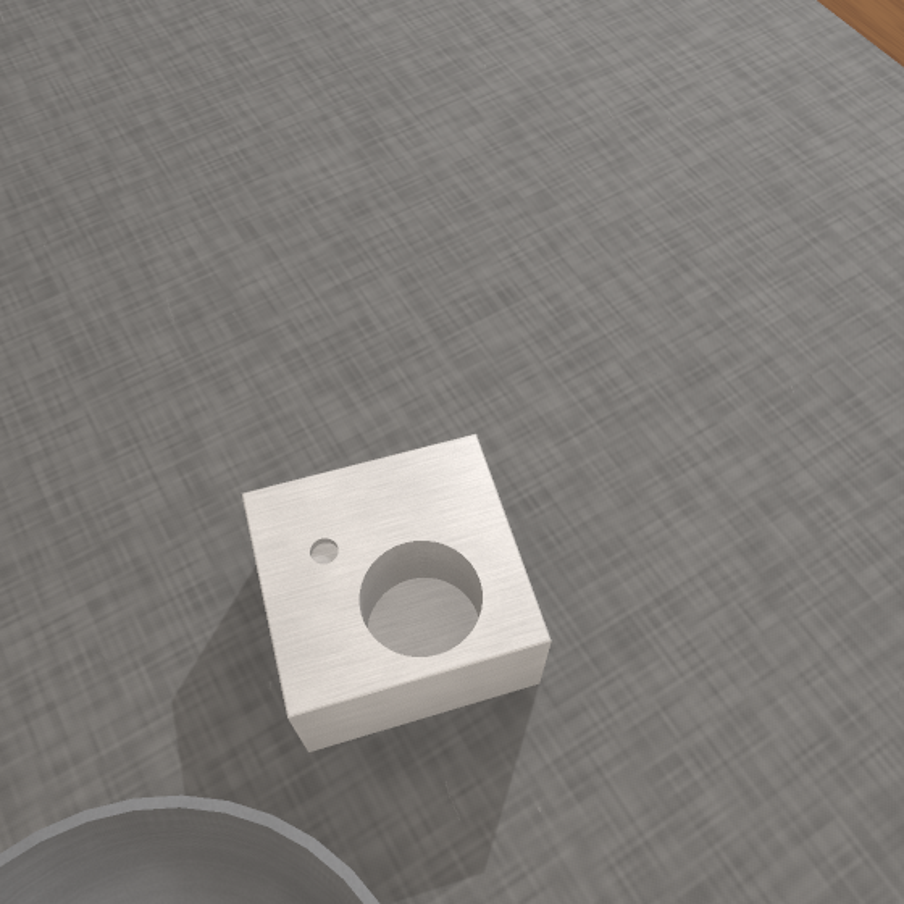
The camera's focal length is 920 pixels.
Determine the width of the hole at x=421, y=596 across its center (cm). 4 cm
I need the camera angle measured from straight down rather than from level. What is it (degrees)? 30 degrees
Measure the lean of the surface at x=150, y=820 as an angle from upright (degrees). 20 degrees
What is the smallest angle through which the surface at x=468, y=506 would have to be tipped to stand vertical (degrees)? 90 degrees
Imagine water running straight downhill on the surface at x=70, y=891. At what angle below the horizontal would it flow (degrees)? 53 degrees
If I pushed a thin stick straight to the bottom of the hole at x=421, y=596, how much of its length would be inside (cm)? 3 cm
